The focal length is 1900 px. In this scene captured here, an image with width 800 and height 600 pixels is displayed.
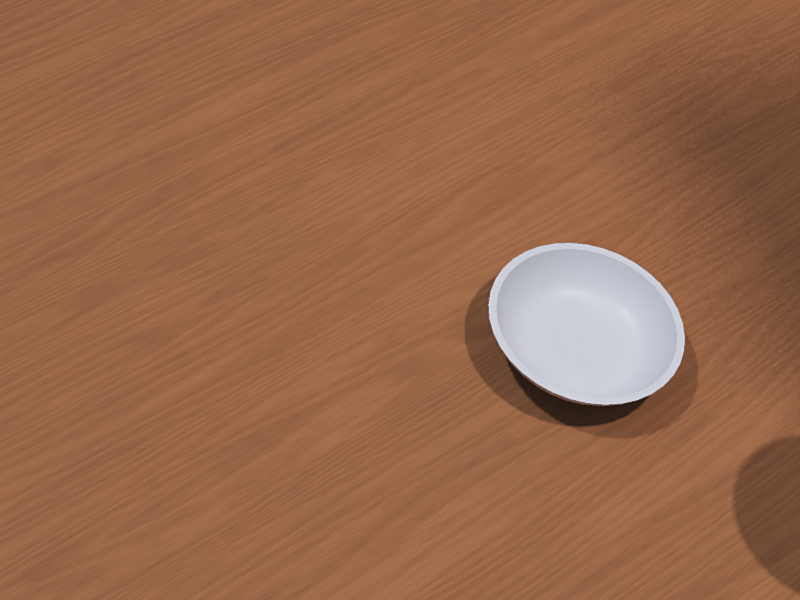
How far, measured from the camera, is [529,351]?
734 millimetres

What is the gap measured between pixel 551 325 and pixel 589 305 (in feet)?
0.066

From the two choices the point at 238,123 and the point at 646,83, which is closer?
the point at 238,123

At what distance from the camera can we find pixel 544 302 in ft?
2.462

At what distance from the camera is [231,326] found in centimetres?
72.0

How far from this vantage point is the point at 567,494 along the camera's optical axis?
70.1 centimetres

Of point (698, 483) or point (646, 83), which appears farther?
point (646, 83)

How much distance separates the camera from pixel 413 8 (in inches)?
33.38

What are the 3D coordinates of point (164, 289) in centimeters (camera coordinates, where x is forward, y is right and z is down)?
(72.5, -9.0, -0.4)

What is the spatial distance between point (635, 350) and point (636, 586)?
104mm

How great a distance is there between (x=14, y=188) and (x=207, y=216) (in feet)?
0.249

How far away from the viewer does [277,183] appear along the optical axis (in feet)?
2.523

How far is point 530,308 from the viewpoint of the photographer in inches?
29.41

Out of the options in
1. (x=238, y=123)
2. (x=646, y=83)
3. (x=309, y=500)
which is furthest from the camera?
(x=646, y=83)

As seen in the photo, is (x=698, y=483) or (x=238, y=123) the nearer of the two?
(x=698, y=483)

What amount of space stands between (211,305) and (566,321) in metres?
0.139

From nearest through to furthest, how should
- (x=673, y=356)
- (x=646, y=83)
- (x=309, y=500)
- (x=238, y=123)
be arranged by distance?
(x=309, y=500) → (x=673, y=356) → (x=238, y=123) → (x=646, y=83)

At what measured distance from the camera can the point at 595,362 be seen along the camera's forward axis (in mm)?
737

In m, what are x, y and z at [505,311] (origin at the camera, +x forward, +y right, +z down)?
(0.736, 0.041, 0.004)

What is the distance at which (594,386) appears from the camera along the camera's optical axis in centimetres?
72.9

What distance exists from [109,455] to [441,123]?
0.727 ft

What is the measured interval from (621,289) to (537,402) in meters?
0.063

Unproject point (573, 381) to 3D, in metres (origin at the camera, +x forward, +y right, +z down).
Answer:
(0.729, 0.067, 0.031)
